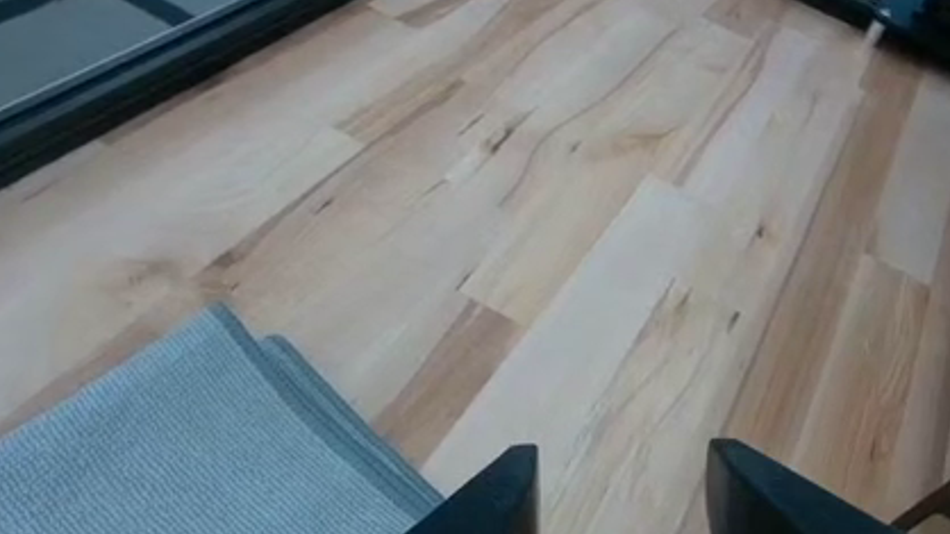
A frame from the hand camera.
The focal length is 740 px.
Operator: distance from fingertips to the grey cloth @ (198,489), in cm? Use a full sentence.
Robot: Distance from the claw tips to the grey cloth @ (198,489) is estimated at 18.6 cm.
